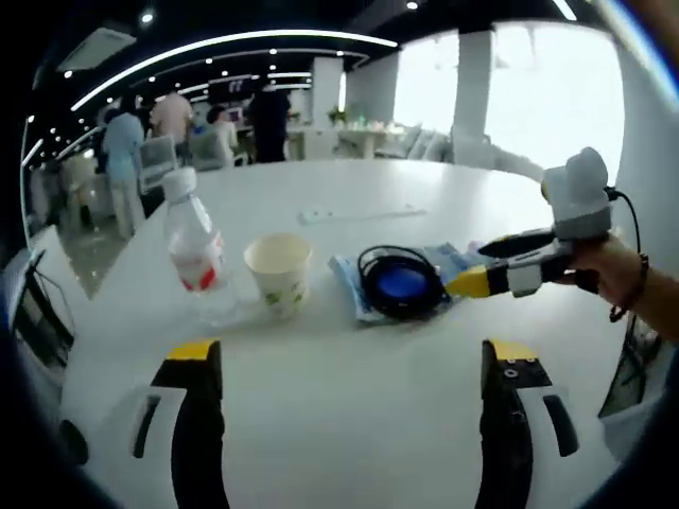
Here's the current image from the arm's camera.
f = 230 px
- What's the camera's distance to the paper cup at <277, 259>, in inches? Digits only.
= 9
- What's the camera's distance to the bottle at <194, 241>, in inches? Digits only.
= 6
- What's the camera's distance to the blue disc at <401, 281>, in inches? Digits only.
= 11
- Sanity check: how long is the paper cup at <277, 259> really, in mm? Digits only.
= 84
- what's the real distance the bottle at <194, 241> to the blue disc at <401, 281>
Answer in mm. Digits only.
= 243
